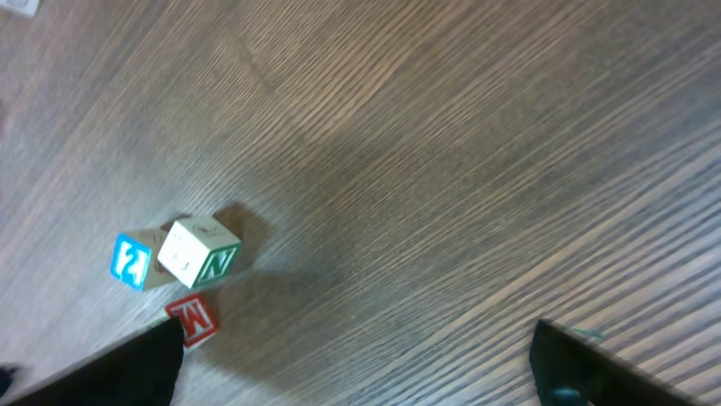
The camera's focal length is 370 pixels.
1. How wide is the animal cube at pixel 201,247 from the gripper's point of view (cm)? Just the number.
4.4
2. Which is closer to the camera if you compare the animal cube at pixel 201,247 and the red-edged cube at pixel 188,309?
animal cube
